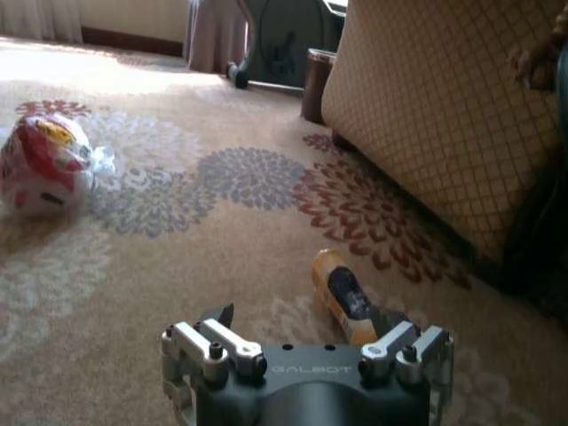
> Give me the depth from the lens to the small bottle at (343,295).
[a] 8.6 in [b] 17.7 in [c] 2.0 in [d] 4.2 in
b
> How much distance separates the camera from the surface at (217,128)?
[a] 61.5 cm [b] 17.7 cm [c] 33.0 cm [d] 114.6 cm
d
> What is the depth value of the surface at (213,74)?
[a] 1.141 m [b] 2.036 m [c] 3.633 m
b
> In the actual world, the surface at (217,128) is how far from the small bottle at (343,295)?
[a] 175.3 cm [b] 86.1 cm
b
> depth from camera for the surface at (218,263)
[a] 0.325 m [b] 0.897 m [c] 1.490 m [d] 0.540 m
d
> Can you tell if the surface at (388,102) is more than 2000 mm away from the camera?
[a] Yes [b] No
b
